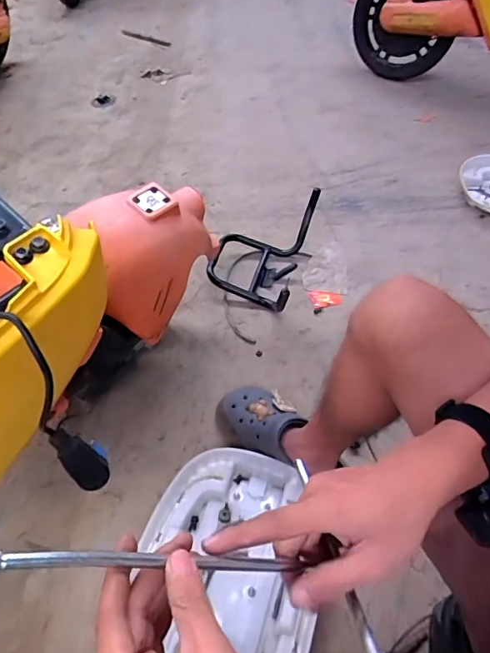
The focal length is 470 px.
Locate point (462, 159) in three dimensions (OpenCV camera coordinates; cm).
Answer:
(68.3, -52.6, 145.6)

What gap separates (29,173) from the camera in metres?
1.398

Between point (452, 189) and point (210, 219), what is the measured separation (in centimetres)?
71.0

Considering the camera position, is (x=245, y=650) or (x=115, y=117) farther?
(x=115, y=117)

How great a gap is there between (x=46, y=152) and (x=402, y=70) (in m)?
1.388

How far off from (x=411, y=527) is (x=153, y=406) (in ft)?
2.074

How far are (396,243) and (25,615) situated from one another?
3.498 ft

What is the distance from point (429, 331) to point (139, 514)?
58.2 centimetres

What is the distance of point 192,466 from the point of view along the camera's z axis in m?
0.795

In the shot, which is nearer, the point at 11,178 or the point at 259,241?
the point at 259,241

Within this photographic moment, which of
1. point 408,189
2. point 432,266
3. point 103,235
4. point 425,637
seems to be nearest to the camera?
point 103,235

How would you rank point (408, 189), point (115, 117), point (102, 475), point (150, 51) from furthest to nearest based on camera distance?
point (150, 51)
point (115, 117)
point (408, 189)
point (102, 475)

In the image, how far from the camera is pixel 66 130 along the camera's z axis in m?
1.526

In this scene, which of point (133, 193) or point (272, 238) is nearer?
point (133, 193)

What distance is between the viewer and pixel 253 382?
37.45 inches

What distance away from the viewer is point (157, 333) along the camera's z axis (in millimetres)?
742

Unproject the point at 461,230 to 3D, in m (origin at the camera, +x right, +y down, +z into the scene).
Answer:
(0.563, -0.251, 1.214)

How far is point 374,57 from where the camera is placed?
73.33 inches

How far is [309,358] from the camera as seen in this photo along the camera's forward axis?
0.979 meters

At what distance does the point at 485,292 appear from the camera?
108.6 centimetres

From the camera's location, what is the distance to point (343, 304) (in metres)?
1.060

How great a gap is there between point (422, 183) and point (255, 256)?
595mm

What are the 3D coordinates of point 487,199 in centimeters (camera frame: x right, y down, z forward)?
(66.9, -35.2, 128.6)
